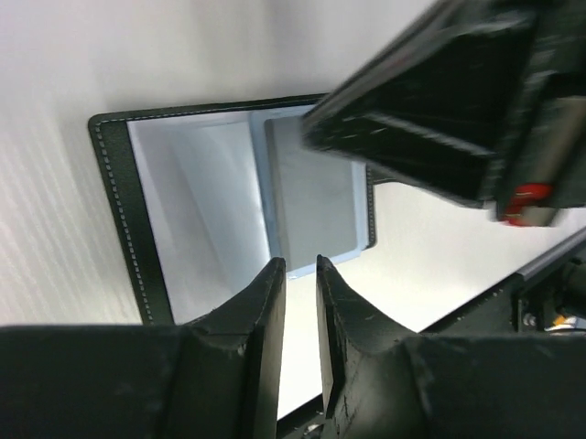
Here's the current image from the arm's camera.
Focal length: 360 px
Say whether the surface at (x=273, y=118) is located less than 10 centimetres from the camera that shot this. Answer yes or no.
No

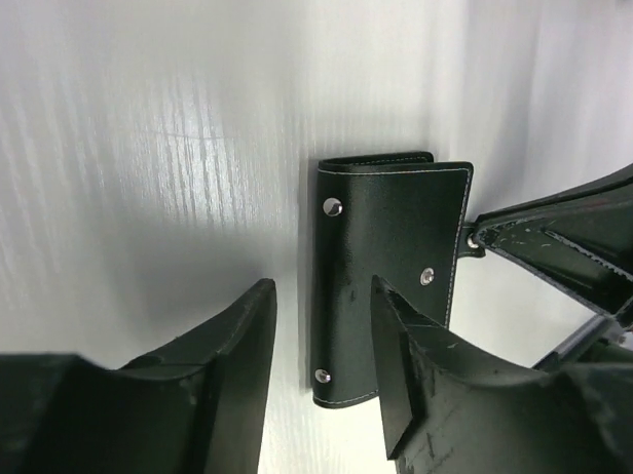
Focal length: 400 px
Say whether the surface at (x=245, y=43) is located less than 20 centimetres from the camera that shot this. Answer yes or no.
Yes

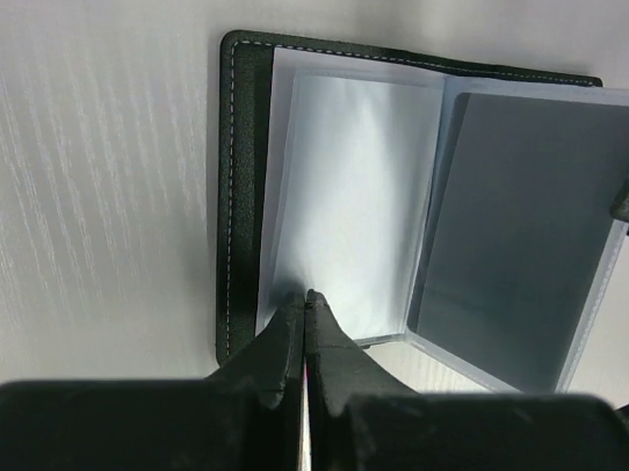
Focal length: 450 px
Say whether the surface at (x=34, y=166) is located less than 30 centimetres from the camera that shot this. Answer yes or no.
Yes

